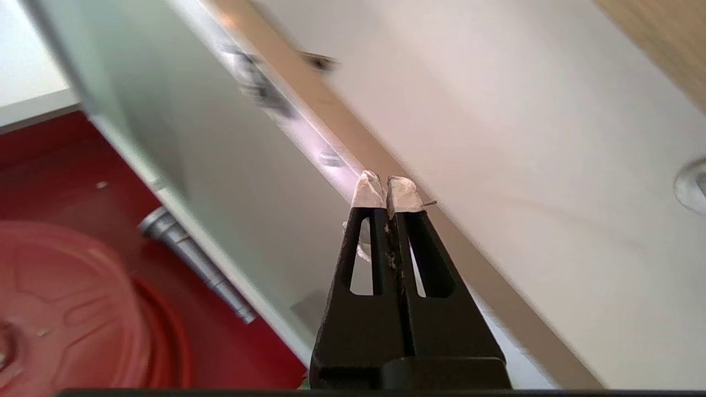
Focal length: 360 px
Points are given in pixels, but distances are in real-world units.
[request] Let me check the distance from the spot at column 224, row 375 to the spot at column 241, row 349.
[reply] 4.5 cm
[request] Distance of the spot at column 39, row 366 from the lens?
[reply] 41.3 cm
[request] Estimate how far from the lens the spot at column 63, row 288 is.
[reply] 44.8 cm
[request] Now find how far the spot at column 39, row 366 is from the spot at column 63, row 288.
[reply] 9.1 cm
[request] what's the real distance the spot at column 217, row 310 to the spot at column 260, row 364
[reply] 11.7 cm
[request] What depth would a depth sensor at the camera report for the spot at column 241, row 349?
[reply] 58.6 cm
